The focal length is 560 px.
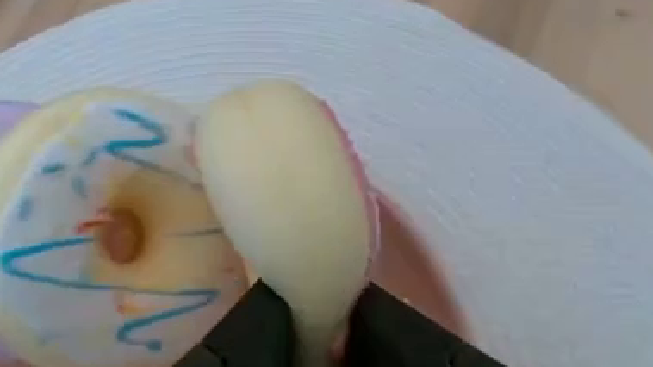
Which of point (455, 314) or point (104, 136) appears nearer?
point (104, 136)

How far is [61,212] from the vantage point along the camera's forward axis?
0.12 metres

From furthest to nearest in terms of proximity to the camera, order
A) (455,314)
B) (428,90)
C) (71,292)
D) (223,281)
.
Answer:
(428,90) > (455,314) > (223,281) > (71,292)

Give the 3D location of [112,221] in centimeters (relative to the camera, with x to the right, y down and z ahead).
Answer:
(-5.3, 0.9, 13.4)

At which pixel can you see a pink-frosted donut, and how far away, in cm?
[290, 219], 9.0 cm

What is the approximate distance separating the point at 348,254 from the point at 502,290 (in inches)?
4.38

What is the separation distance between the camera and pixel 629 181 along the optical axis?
0.658 ft

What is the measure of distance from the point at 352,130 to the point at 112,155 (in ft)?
0.34

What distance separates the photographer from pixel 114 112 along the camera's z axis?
0.14m

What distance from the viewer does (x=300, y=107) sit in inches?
4.00

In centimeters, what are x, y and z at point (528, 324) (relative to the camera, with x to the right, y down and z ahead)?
(6.2, 4.4, 18.0)

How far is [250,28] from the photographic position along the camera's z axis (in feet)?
0.81

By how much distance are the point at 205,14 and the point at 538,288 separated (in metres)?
0.18

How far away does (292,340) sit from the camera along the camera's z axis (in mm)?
88

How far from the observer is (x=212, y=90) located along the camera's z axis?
0.760 feet

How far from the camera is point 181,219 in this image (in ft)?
0.47

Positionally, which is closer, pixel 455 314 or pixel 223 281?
pixel 223 281

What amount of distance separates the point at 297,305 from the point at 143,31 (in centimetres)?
20.2
